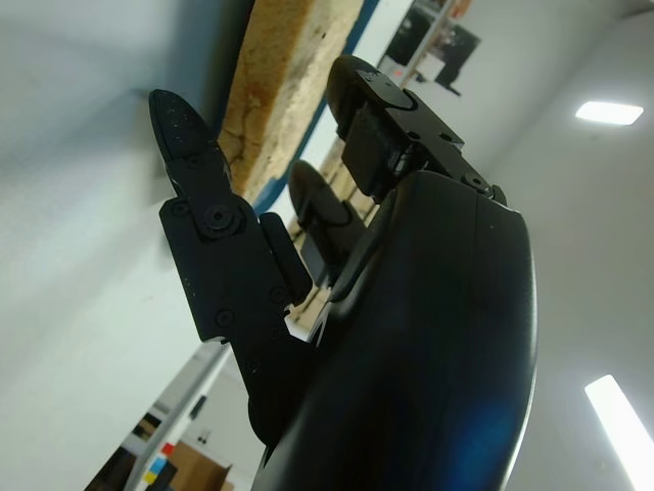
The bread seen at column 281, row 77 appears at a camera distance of 106 mm.
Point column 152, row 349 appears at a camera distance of 281 mm.
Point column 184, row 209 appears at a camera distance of 78 mm.
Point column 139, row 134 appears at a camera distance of 101 mm.
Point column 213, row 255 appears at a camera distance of 75 mm.
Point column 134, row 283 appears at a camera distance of 168 mm.
